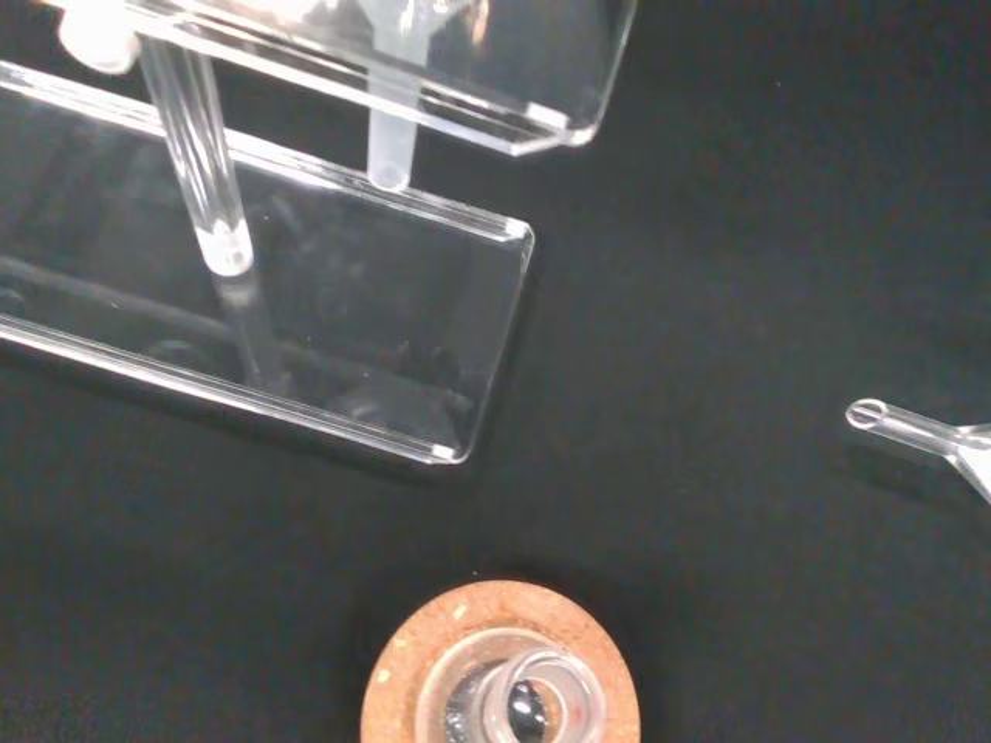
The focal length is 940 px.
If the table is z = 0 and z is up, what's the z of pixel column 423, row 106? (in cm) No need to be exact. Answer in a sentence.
Pixel column 423, row 106 is 17 cm above the table.
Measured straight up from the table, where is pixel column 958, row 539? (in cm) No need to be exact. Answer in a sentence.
Measured up from the table, pixel column 958, row 539 is at 0 cm.
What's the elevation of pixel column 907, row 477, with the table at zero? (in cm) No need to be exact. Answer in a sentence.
Pixel column 907, row 477 is 0 cm above the table.
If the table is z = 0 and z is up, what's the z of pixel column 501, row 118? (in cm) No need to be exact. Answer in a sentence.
Pixel column 501, row 118 is 17 cm above the table.
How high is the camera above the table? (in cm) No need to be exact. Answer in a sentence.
The camera is 31 cm above the table.
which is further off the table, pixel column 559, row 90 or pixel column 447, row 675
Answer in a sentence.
The one that's higher is pixel column 559, row 90.
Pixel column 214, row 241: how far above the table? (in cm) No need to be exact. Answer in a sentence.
Measured up from the table, pixel column 214, row 241 is at 3 cm.
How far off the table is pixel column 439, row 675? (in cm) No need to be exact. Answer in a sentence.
Measured up from the table, pixel column 439, row 675 is at 3 cm.
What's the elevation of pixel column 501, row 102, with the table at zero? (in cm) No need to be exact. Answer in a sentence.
Relative to the table, the height of pixel column 501, row 102 is 17 cm.
